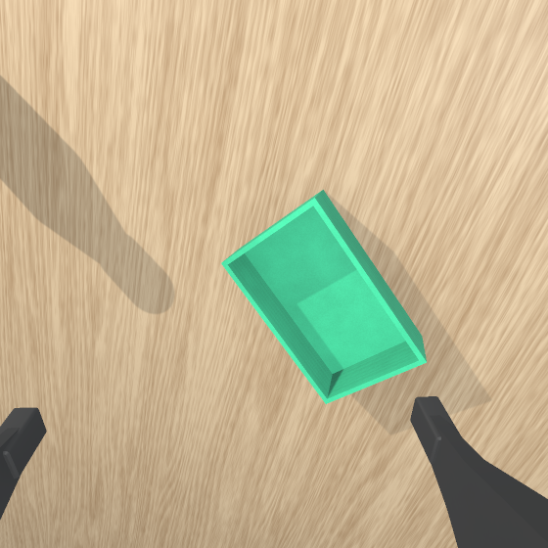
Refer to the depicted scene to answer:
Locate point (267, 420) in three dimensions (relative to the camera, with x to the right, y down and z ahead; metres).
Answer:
(-0.005, 0.111, 0.286)

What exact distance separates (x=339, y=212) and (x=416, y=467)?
189 millimetres

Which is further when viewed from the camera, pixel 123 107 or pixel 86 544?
pixel 86 544

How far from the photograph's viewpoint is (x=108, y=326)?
0.970ft

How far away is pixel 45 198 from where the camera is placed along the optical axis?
26.8cm

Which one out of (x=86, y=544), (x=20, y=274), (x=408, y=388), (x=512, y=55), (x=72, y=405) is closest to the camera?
(x=512, y=55)

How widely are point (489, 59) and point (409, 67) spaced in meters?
0.035

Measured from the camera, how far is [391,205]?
207 millimetres

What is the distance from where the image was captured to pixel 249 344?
26.6cm

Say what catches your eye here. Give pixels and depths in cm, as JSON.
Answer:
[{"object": "tray", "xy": [326, 301], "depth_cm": 23.5}]

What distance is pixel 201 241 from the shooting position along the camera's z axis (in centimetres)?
24.7

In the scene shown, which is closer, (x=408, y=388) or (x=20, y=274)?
(x=408, y=388)

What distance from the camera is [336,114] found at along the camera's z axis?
0.199 metres

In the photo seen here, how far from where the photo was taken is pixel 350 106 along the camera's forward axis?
0.195m

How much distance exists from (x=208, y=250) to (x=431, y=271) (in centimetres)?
13.8

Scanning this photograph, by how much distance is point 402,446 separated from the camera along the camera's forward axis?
0.261 m

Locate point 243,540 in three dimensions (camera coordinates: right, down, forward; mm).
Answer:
(-28, 245, 344)

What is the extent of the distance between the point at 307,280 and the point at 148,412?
0.626ft
